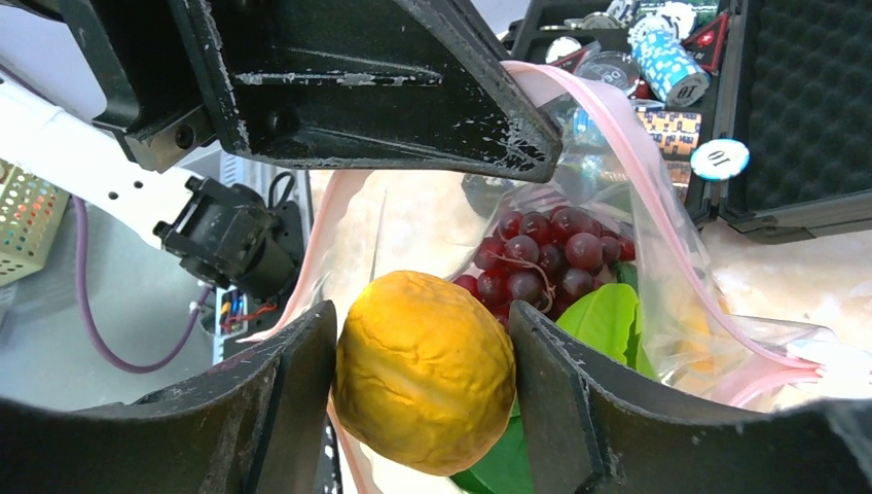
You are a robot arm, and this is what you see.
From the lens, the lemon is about 11.4 cm away.
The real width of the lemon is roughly 5.1 cm.
